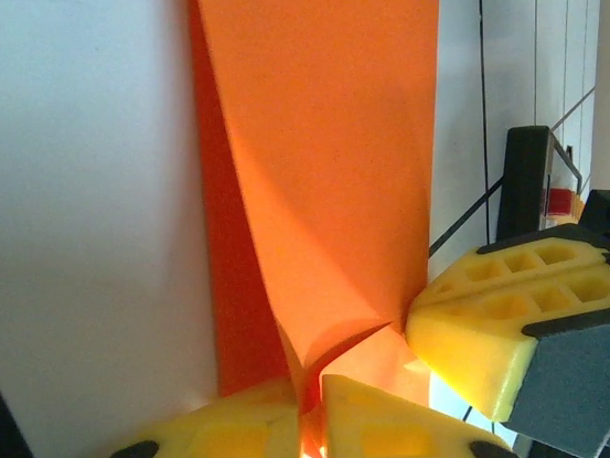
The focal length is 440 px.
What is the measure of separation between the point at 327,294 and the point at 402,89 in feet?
0.219

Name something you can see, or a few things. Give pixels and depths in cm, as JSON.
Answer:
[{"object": "orange paper", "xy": [329, 157], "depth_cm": 10.6}]

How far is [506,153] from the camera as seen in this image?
228mm

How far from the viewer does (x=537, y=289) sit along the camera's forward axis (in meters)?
0.130

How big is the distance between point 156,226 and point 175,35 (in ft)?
0.103

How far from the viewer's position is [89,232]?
6.3 cm

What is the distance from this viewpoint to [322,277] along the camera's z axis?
0.354 feet

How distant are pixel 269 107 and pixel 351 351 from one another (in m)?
0.068

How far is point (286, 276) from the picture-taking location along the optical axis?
0.319ft

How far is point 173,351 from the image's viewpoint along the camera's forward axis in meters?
0.076

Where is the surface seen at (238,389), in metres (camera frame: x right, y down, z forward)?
(-0.013, 0.032, 0.088)

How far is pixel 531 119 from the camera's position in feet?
0.876

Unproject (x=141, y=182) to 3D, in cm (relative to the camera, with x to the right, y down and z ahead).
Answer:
(-2.6, -0.7, 6.9)

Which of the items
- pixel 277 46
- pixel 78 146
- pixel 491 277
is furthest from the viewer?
pixel 491 277

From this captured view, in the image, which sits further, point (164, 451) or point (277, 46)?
point (277, 46)

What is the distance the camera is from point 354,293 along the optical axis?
0.393ft

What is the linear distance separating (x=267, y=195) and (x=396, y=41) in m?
0.069

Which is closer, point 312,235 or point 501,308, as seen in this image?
point 312,235
